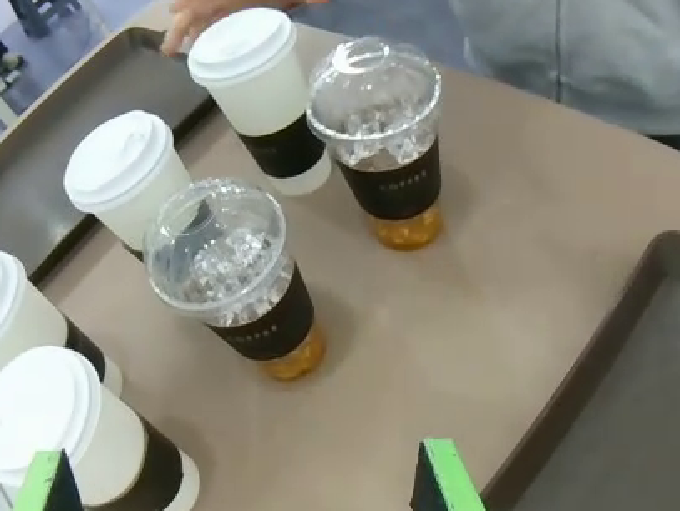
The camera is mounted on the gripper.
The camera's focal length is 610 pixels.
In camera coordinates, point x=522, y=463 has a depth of 0.353 metres.
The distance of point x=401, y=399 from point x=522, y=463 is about 0.104 metres.
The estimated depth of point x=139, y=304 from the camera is 0.547 metres.
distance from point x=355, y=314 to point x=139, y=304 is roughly 0.212 metres
